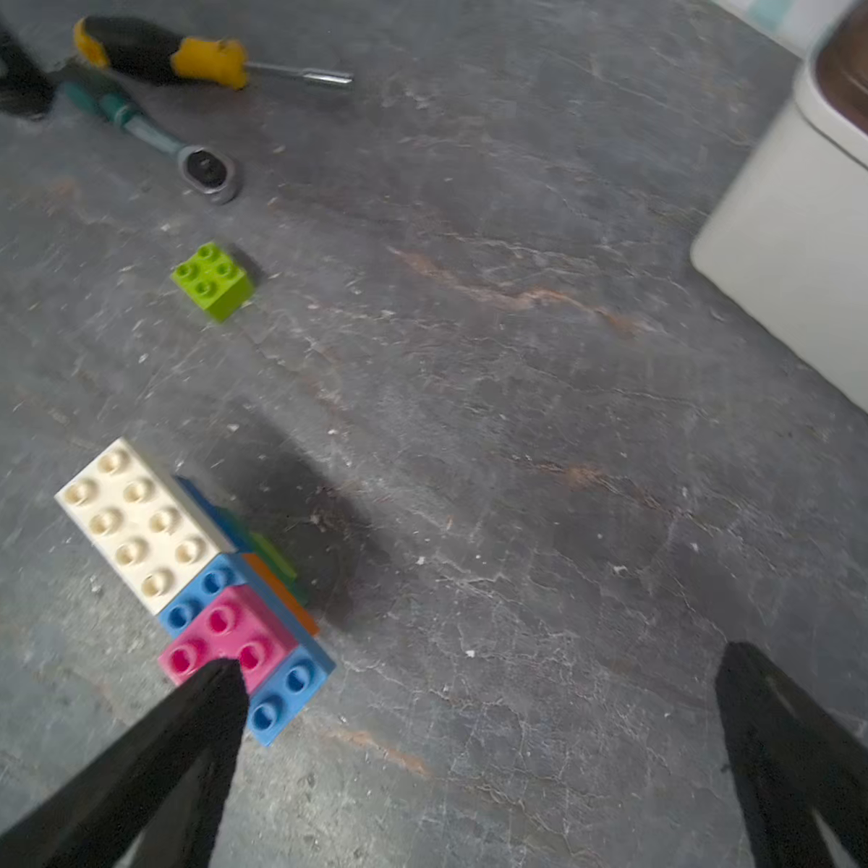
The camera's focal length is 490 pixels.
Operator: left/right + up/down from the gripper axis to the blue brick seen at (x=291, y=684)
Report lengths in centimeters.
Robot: 6.9 to the left / 7.8 down
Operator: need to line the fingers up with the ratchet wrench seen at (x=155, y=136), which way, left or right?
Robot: left
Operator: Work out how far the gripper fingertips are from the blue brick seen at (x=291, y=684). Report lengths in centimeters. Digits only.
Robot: 12.1
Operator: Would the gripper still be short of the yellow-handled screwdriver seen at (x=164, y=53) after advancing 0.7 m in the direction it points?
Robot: No
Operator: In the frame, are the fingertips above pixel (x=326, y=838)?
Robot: Yes
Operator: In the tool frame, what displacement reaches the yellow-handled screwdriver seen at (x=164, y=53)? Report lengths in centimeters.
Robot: 21.2 to the left / 14.9 up / 33.6 forward
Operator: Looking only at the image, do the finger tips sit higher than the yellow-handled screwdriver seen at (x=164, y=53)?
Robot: No
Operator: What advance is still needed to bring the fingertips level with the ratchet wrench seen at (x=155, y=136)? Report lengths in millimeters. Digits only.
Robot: 312
